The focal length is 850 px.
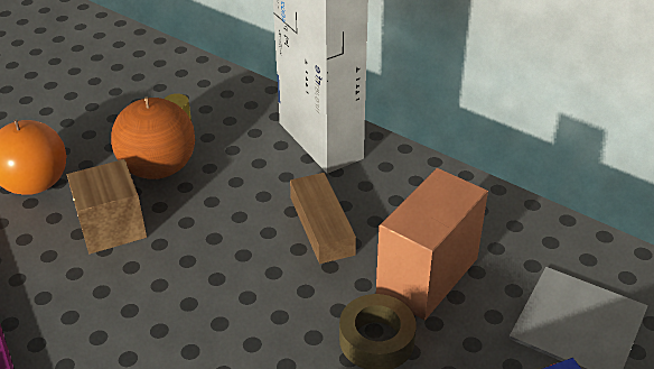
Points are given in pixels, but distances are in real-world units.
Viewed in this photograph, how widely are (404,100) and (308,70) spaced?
10.65 inches

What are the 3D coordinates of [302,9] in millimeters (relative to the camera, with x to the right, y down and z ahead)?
(-19, -138, 670)

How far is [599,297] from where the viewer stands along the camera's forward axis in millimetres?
635

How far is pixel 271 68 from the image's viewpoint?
3.483ft

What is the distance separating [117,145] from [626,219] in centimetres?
50.1

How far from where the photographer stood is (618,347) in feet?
1.974

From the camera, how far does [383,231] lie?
1.953ft

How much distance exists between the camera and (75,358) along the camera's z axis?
0.599 m

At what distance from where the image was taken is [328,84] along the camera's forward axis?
2.241 ft

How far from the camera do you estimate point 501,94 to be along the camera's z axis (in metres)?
0.866

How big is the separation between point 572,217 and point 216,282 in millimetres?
294

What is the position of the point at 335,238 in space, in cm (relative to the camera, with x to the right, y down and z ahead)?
(0.6, 4.1, 65.7)

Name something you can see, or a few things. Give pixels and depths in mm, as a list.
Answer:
- box [430,241]: 582 mm
- block [323,218]: 674 mm

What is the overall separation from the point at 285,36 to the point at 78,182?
0.209 meters

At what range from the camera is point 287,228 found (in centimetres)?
69.6
